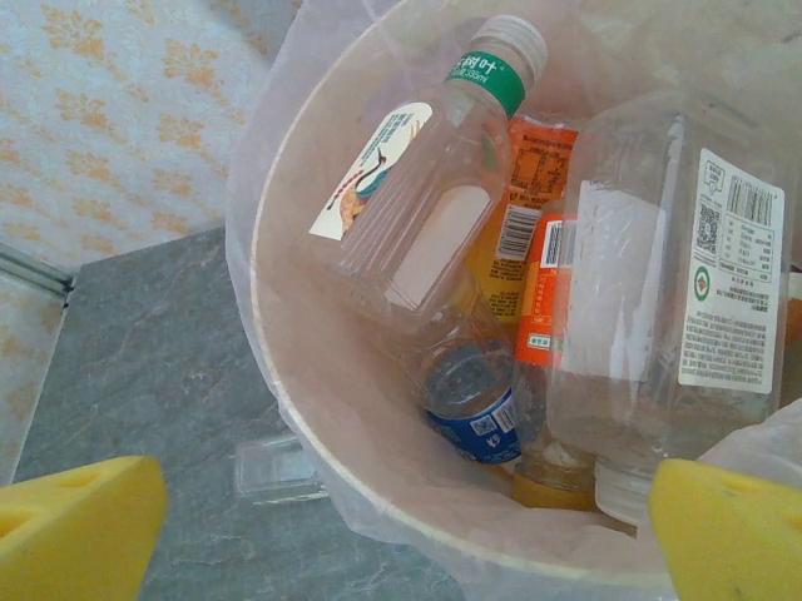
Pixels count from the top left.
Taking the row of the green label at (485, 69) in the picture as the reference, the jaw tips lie below it.
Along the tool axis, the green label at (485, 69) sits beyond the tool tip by 18.6 centimetres.
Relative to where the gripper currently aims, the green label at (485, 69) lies 3.7 centimetres to the right and 6.8 centimetres up.
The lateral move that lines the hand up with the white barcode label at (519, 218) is 6.5 centimetres to the right.
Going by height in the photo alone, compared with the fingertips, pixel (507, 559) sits lower.
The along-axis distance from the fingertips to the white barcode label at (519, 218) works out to 20.7 centimetres.
